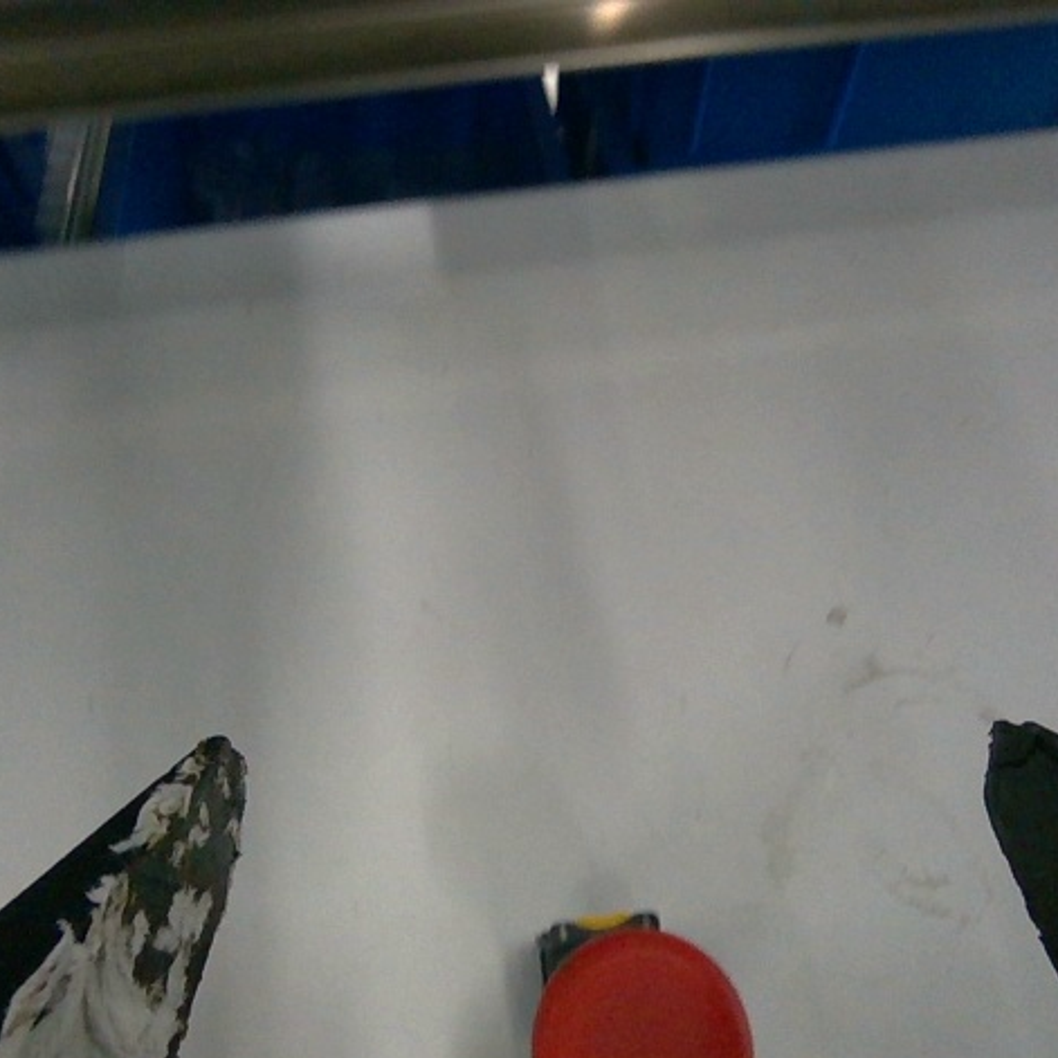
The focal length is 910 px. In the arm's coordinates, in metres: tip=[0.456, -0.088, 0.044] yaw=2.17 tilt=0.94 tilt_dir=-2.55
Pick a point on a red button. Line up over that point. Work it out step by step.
Red button: at (641, 1014)
Where the gripper would land: (579, 866)
Offset right in the image ~ 0.007 m
Offset up in the image ~ -0.029 m
Image right, in the arm's axes = (cos(yaw), sin(yaw)) = (cos(2.17), sin(2.17)) = (-0.564, 0.826)
Image up, in the arm's axes = (-sin(yaw), cos(yaw)) = (-0.826, -0.564)
Move = offset right * image right + offset up * image up = 0.007 * (-0.564, 0.826) + (-0.029) * (-0.826, -0.564) = (0.020, 0.022) m
Target = tip + move = (0.456, -0.088) + (0.020, 0.022) = (0.476, -0.066) m
Length of the move = sqrt(0.020**2 + 0.022**2) = 0.030 m
Lined up already (within 0.02 m)? 0.030 >= 0.02, so no
